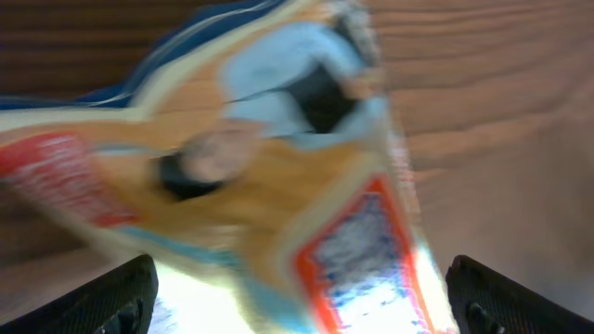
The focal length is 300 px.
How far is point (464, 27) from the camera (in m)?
0.17
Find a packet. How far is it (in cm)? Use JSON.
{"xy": [221, 165], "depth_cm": 11.9}
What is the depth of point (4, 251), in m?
0.10
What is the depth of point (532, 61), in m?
0.20
